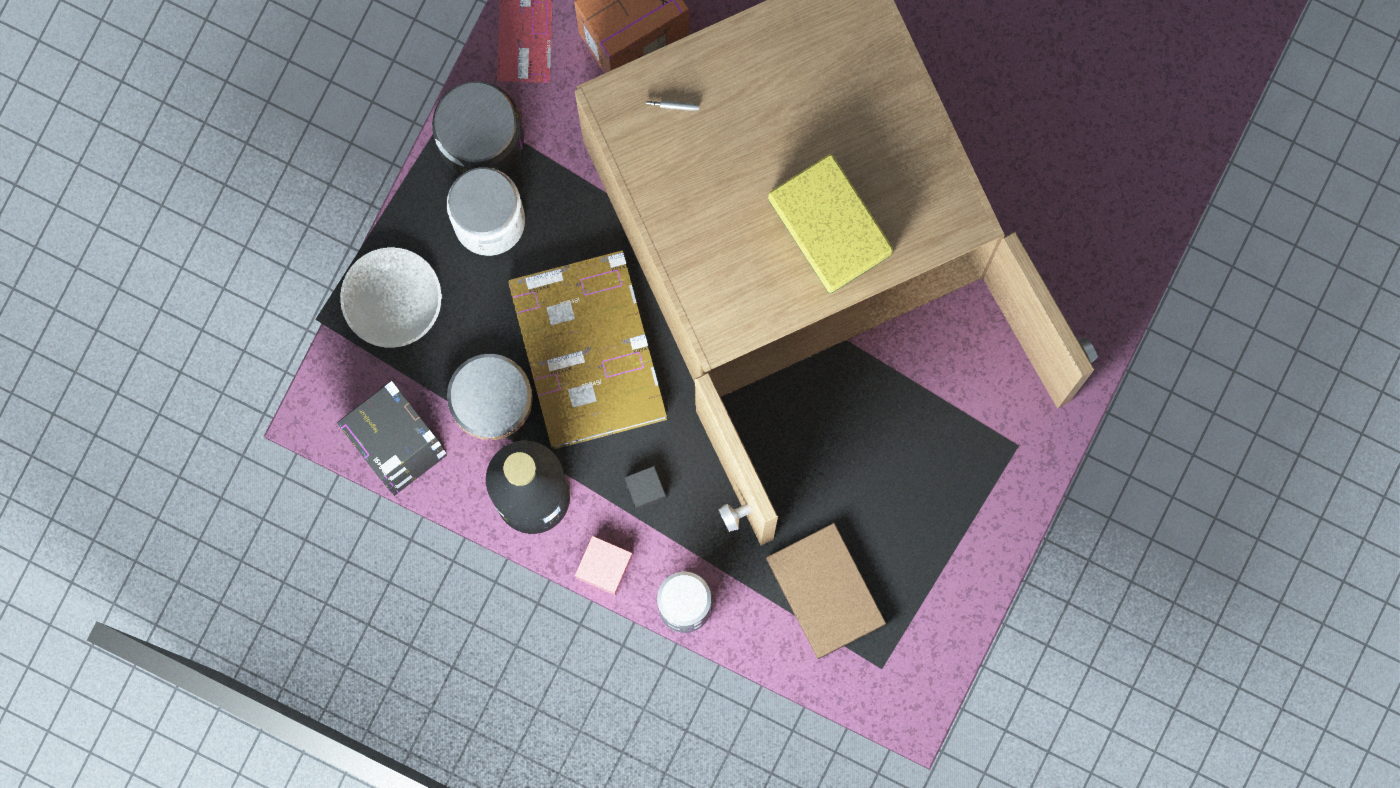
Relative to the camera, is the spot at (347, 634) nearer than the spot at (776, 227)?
No

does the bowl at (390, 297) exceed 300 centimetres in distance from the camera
Yes

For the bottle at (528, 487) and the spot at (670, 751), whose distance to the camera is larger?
The spot at (670, 751)

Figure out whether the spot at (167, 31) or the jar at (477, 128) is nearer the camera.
The jar at (477, 128)

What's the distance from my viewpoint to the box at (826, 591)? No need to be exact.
421 centimetres

